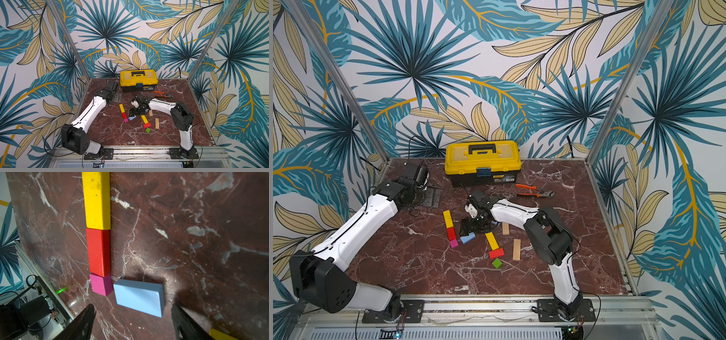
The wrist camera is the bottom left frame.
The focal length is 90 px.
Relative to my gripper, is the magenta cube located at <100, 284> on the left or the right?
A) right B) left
B
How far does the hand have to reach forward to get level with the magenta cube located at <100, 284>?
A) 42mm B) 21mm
A
